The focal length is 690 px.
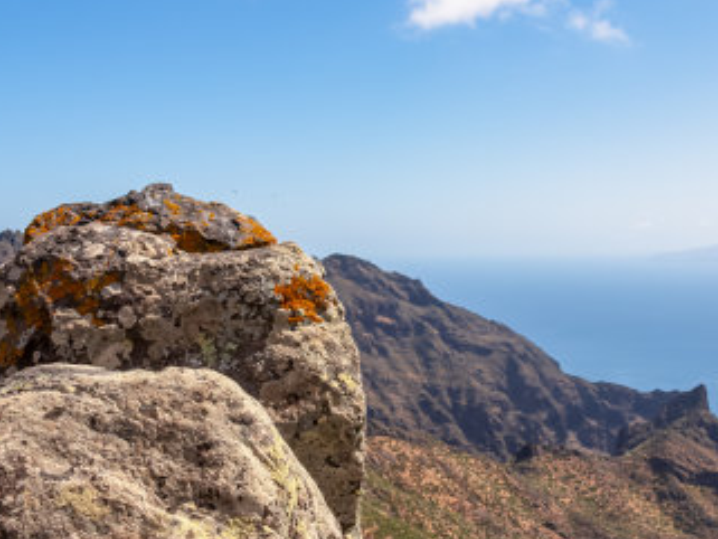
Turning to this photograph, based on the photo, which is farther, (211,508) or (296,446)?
(296,446)

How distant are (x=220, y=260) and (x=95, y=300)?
1353 mm

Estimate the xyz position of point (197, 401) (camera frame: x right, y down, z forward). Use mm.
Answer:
(-1066, 913, 4924)

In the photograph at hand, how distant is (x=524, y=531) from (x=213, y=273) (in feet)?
196

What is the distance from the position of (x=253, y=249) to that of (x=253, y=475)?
453 centimetres

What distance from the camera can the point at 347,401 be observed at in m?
7.64

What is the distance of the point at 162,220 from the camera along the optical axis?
928cm

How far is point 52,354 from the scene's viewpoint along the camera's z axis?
7744 mm

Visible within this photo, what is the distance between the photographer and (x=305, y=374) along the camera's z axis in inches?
295

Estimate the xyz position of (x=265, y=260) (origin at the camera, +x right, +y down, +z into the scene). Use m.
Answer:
(-1.03, -0.08, 8.26)

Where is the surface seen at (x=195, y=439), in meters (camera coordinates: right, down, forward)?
(-1.02, 1.11, 4.64)

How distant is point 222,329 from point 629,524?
75.5 metres

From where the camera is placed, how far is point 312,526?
502cm

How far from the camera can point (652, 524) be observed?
72.9 meters

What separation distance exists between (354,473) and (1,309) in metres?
4.36

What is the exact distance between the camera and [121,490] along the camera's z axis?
422 centimetres

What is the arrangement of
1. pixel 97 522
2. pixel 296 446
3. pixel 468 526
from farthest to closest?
1. pixel 468 526
2. pixel 296 446
3. pixel 97 522

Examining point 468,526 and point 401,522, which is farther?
point 468,526

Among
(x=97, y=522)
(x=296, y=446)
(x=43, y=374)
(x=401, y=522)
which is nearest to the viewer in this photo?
(x=97, y=522)

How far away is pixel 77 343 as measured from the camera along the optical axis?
25.4 feet

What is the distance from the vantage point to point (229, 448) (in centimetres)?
464

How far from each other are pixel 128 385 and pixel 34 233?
203 inches
